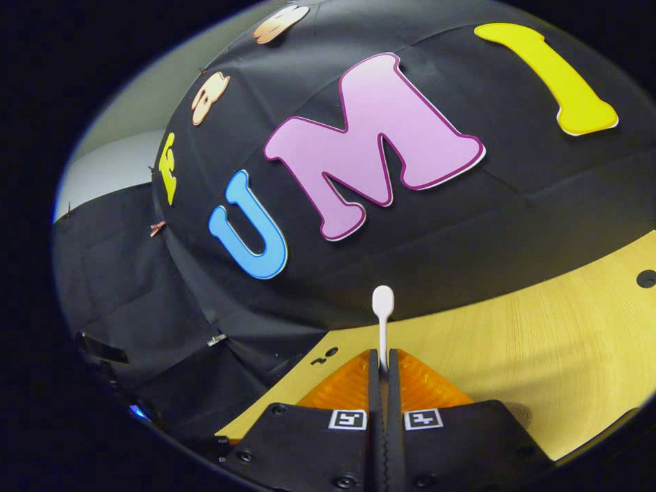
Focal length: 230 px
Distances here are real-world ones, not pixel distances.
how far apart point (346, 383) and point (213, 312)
107.9 centimetres

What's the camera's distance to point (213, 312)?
94.9 centimetres

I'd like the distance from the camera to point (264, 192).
51.5 centimetres

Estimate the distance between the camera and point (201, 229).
75.2 centimetres

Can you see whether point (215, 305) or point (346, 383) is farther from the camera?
point (215, 305)

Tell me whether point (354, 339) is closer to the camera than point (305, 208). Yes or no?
no

